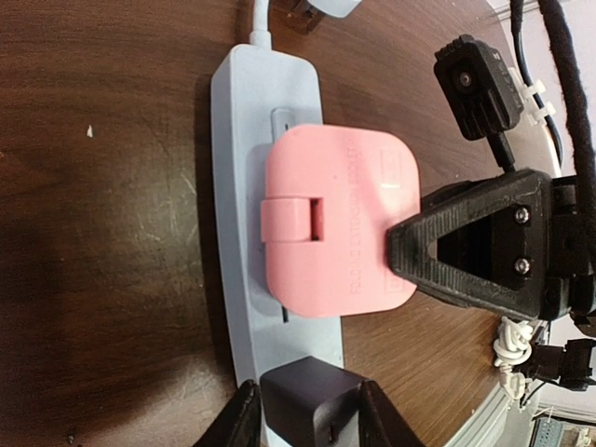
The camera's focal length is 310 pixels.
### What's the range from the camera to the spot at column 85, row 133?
9.7 cm

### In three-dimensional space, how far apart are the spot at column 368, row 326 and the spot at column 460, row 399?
19.1 cm

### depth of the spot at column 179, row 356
11.7 cm

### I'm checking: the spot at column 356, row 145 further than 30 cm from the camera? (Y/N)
N

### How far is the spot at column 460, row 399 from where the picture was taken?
27.0 cm

